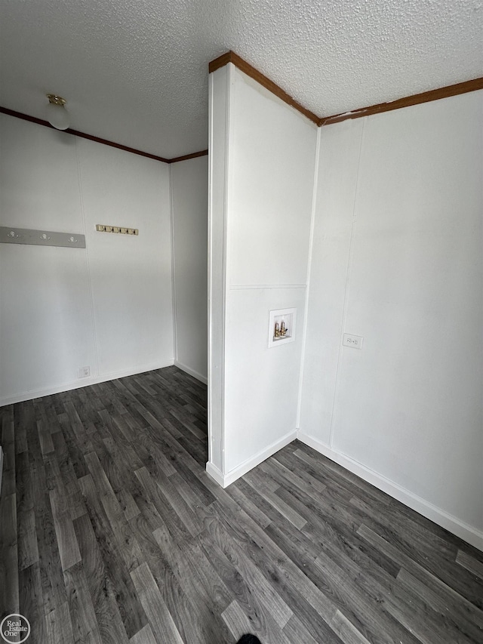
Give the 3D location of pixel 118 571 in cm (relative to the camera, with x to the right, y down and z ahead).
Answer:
(-61, 124, 128)

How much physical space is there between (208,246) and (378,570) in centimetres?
199

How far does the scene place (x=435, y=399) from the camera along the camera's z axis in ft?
5.11

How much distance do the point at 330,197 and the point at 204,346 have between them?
2145 millimetres

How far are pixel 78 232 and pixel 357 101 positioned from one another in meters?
2.76

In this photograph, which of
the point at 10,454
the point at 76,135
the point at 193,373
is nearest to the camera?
the point at 10,454

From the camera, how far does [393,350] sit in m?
1.69

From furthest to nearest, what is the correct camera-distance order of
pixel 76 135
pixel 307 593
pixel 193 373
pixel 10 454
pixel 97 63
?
pixel 193 373, pixel 76 135, pixel 10 454, pixel 97 63, pixel 307 593

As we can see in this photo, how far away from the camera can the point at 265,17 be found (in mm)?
1079

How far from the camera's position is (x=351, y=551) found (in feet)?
4.66

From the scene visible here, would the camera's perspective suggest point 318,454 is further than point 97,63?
Yes

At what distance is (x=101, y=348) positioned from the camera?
3115 millimetres

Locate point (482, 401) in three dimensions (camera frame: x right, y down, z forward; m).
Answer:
(1.32, 0.43, 1.41)

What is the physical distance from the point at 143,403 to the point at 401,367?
2440 millimetres

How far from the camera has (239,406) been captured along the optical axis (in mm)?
1774

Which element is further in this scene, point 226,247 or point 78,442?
point 78,442

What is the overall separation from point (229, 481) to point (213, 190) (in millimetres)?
1911

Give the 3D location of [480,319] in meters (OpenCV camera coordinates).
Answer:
(1.27, -0.01, 1.37)

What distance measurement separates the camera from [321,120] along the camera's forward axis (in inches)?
73.2

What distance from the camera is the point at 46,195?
8.28ft

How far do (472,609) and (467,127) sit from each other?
7.71 ft

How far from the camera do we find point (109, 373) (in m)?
3.23

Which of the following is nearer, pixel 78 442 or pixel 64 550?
pixel 64 550
